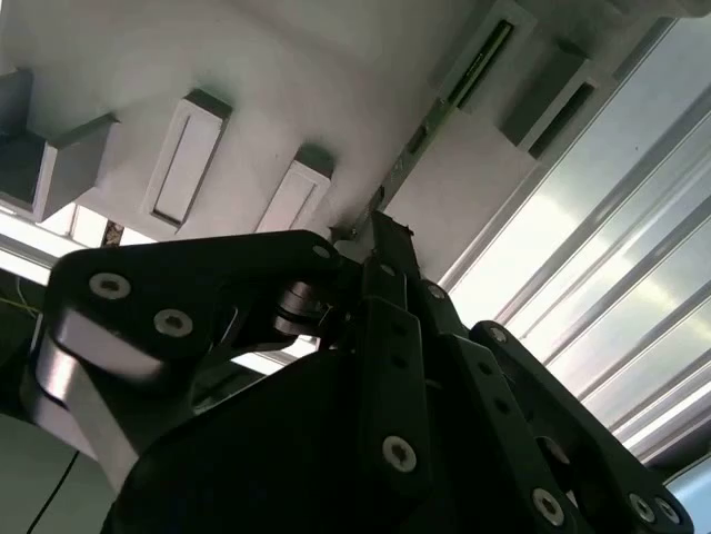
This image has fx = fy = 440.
Looking through the camera, point <484, 66> is about 147 millimetres away.
Of the pair point <580, 256> and point <670, 461>, the one farther out is point <670, 461>.
In this image, the depth of point <229, 157> is roughly 186 millimetres.
The direct distance between point <128, 371> and point <670, 461> works out to 361 millimetres.
The camera sees point <208, 328> at a depth of 77 millimetres.
The distance between the lens and point <526, 463> is 73 millimetres.
Relative to the camera, point <128, 371> sits at a depth of 69 millimetres.
